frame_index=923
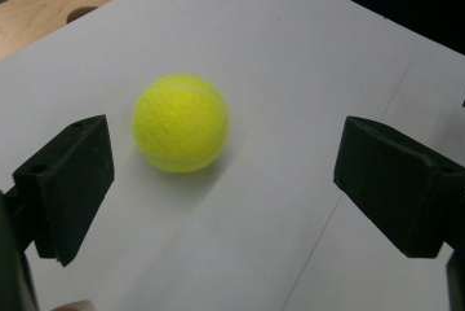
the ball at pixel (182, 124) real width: 63 millimetres.
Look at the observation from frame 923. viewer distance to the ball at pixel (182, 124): 165 millimetres.
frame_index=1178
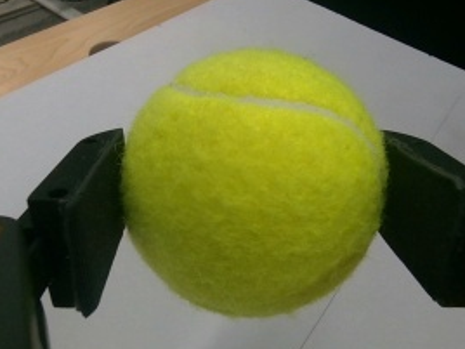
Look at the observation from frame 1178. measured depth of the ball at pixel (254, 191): 81 millimetres.
